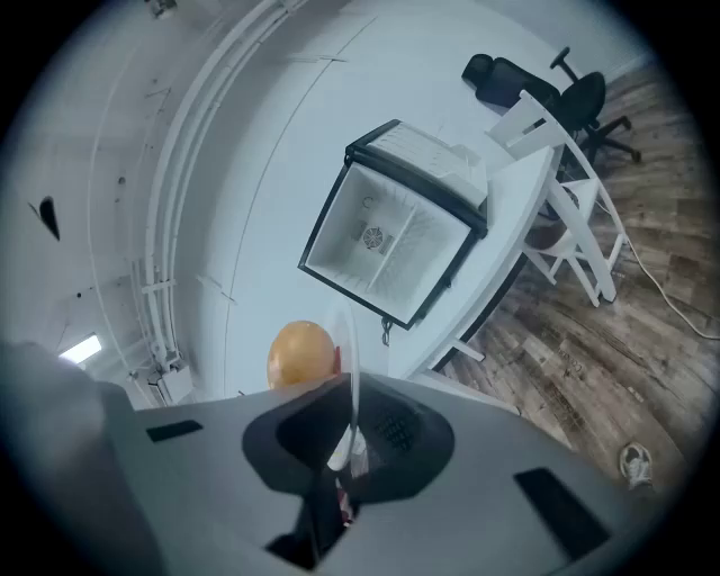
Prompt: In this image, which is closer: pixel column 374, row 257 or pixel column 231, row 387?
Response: Going with pixel column 374, row 257.

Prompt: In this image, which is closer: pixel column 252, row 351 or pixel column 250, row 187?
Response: Going with pixel column 250, row 187.

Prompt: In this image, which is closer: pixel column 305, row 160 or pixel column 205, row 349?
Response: Going with pixel column 305, row 160.

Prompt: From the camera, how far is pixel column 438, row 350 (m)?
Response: Estimated at 0.46 m.

